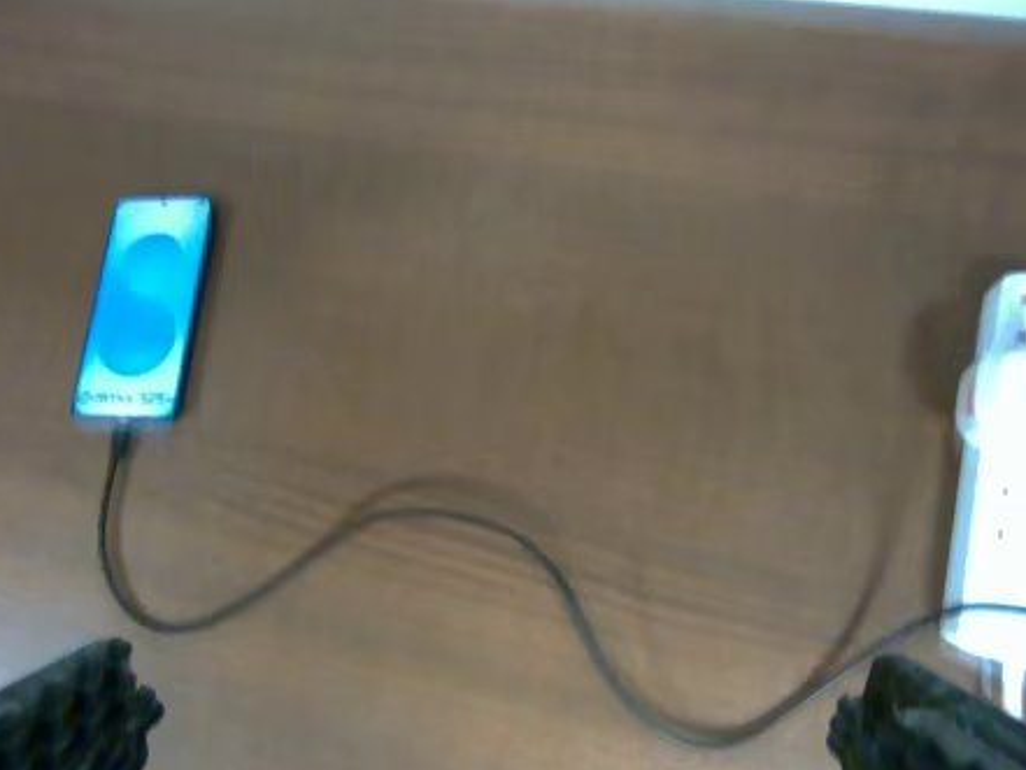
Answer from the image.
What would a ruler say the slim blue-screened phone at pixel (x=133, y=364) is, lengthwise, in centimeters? I make the slim blue-screened phone at pixel (x=133, y=364) about 16.0 cm.
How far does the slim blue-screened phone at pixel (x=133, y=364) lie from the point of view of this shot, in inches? Somewhere near 19.4 in.
